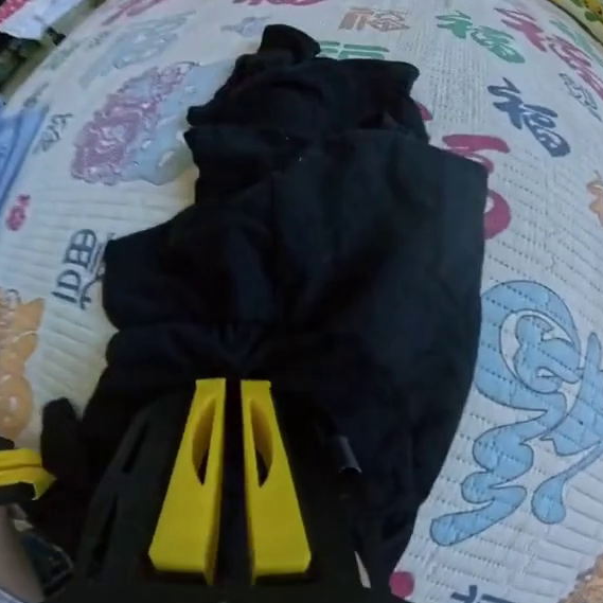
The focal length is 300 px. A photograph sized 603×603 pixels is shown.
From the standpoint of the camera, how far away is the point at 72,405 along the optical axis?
0.569ft

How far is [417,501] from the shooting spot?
0.13 m

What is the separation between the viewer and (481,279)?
16.8cm

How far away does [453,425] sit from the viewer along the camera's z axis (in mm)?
145

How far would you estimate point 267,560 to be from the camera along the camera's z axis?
4.7 cm

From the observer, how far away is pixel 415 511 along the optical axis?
0.431 feet

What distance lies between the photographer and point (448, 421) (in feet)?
0.48

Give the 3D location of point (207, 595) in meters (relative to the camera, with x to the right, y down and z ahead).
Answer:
(-0.014, 0.051, 0.033)

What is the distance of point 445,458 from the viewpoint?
141 millimetres

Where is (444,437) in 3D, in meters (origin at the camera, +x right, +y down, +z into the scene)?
(0.081, 0.067, 0.142)

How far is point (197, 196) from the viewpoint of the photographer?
0.20m

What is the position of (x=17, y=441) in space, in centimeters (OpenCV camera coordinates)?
(-28.1, 12.0, 18.0)
